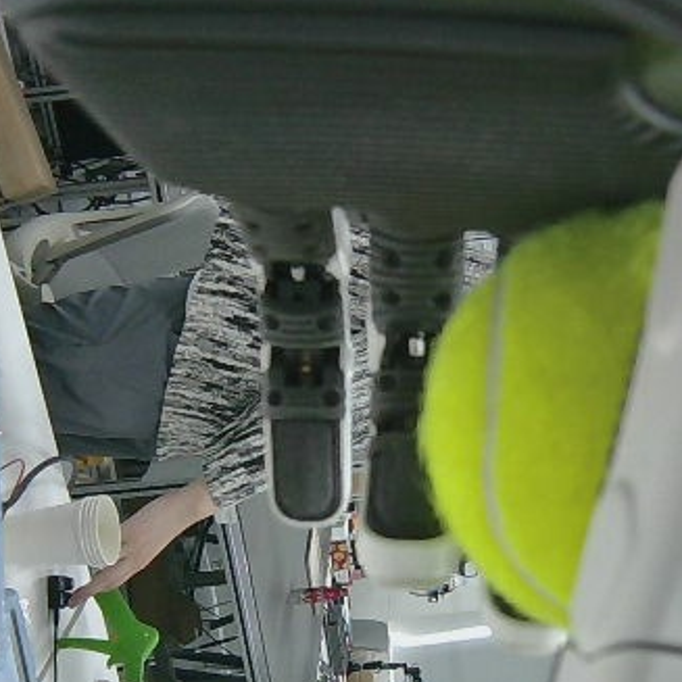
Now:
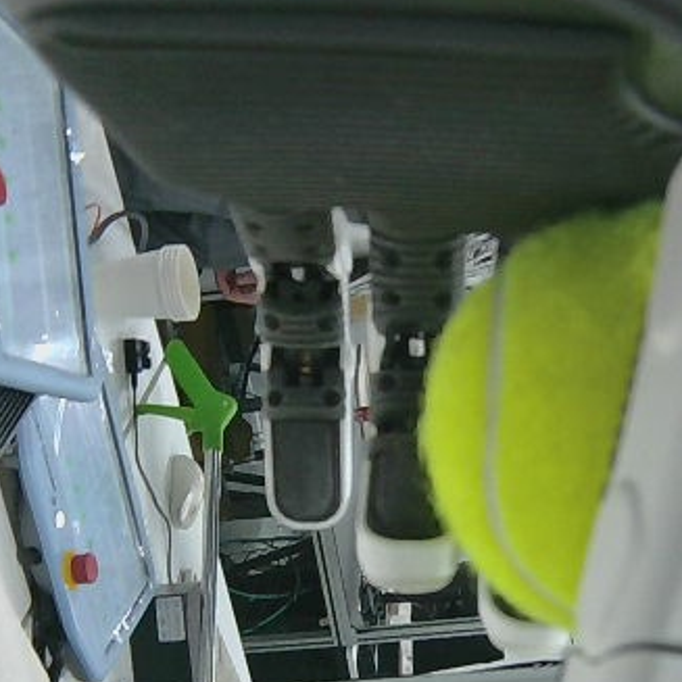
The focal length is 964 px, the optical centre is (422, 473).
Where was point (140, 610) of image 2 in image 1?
out of view
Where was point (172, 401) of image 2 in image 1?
[95, 633]
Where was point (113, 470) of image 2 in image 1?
out of view
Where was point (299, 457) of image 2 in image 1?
moved
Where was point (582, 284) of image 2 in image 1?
moved
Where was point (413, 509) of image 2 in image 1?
moved
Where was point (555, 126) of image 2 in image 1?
on the gripper
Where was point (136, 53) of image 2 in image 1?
on the gripper
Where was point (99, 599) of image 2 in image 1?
out of view
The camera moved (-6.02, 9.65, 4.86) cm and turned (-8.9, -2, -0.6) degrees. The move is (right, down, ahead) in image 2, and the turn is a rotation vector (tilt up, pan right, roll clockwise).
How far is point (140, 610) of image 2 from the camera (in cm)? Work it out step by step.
In image 1: out of view, so can't triangulate
Estimated depth ≈ 102.2 cm
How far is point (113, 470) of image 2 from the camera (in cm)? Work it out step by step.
In image 1: out of view, so can't triangulate
Estimated depth ≈ 100.1 cm
